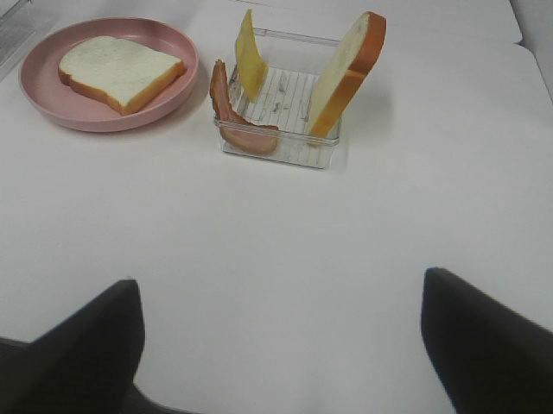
> Suppose a detector swapped the horizontal pixel positions of the bacon strip at 229,113 and the upright bread slice at 350,72, with x growing rightward. Would the x-value it gives the bacon strip at 229,113 be too small or too large?
Options: too large | too small
too large
> To slide the bacon strip at 229,113 horizontally in the image until it touches the upright bread slice at 350,72, which way does the bacon strip at 229,113 move, left or right?
Options: right | left
right
